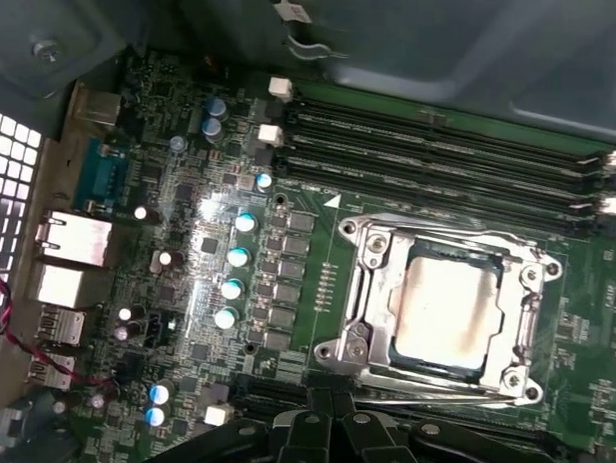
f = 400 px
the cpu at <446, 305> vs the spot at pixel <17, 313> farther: the cpu at <446, 305>
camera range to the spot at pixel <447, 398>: 172 mm
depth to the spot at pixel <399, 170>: 179 mm
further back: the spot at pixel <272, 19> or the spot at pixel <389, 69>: the spot at pixel <389, 69>
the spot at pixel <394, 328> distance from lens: 169 mm
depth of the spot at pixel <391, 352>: 169 mm
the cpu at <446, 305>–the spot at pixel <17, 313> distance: 167 mm
